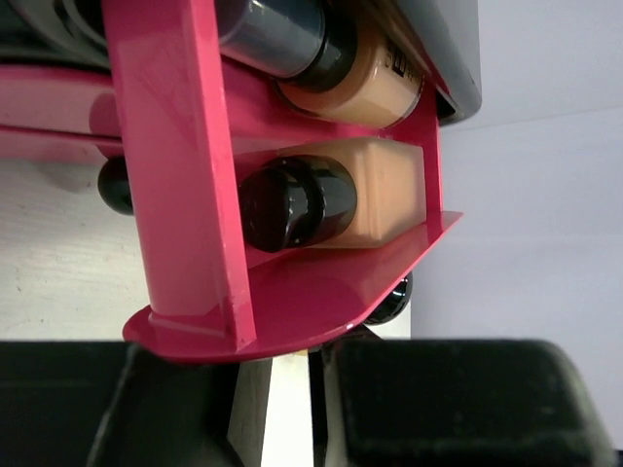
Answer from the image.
1. In this picture, how far from the camera is the spot at <79, 203>?
19.9 cm
2. Less than 9.8 cm between the lens and the spot at <71, 215>? Yes or no?
no
3. How far is the spot at <128, 428> from me, looking through this camera?
4.1 cm
4. closer one? the spot at <487, 122> / the spot at <518, 80>
the spot at <518, 80>
5. Next: the spot at <581, 103> or the spot at <590, 62>, which is closer to the camera?
the spot at <590, 62>
